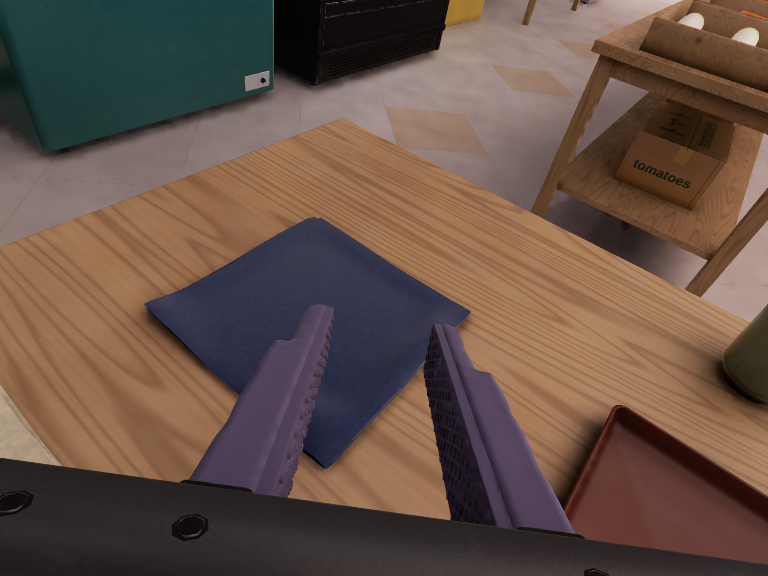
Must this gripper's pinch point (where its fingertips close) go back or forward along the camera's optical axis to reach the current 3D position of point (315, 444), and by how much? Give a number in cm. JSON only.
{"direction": "forward", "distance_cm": 11.4}

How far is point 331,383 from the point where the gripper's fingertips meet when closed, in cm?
16.7

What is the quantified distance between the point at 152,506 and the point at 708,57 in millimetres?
1693

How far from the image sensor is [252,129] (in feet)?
6.991

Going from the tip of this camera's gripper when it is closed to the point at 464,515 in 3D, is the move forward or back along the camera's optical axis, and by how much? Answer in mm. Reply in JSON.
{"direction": "back", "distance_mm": 96}

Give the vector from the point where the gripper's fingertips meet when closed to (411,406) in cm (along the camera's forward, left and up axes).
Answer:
(15.5, -2.3, -6.8)

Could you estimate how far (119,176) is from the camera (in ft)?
5.644

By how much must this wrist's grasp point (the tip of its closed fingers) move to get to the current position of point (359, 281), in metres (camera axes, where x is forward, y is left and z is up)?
(0.242, 0.021, 0.029)

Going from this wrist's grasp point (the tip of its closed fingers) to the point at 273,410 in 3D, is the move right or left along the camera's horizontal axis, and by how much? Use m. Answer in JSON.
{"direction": "left", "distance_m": 0.025}

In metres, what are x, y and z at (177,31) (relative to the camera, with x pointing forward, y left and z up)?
(1.834, 0.801, 0.994)

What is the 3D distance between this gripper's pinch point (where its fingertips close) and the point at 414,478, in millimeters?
158

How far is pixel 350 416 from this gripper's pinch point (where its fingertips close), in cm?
15.0

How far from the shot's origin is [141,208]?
0.482m

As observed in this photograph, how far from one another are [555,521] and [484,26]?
471.9cm

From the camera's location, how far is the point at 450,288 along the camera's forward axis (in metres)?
0.468

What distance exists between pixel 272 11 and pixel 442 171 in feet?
6.369

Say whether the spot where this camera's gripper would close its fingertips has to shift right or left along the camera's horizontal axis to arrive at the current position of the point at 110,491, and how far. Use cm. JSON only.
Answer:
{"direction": "left", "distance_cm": 3.8}

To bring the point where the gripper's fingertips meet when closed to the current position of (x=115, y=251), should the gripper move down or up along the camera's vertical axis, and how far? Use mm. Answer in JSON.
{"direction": "up", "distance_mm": 56}

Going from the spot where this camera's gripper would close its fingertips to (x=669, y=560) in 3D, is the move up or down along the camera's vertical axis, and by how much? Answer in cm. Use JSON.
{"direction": "down", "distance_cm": 2.0}

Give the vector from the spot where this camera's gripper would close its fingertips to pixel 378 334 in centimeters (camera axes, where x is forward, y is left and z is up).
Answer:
(19.8, 0.3, -1.7)
